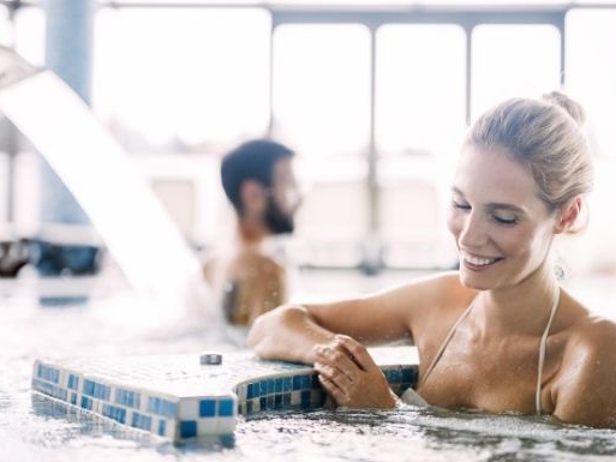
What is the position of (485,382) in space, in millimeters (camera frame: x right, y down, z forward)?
(369, 314, 2079)

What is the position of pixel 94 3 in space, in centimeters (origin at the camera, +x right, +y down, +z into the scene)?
(-198, -212, 934)

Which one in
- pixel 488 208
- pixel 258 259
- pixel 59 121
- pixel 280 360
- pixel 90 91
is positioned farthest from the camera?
pixel 90 91

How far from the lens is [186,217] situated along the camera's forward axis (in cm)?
1030

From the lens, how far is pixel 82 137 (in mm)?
5275

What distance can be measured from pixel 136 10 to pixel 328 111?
229cm

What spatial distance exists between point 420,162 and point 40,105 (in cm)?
679

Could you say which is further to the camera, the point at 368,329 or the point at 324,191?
the point at 324,191

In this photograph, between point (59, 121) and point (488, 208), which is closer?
point (488, 208)

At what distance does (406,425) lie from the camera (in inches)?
74.3

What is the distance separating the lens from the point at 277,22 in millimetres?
10474

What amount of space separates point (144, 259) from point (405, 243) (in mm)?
5044

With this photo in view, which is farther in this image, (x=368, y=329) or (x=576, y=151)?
(x=368, y=329)

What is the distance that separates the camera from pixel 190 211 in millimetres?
10338

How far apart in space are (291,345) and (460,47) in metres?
8.60

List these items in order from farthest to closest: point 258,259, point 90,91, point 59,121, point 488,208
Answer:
point 90,91, point 59,121, point 258,259, point 488,208

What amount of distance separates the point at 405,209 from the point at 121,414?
874cm

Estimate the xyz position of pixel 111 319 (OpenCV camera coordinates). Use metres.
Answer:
(-1.00, 0.45, 5.13)

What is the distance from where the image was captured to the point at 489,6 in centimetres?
1032

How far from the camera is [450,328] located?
2.23 meters

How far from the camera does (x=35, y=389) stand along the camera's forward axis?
216 cm

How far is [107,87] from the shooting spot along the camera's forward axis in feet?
35.9

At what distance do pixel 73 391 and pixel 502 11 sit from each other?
29.9 feet
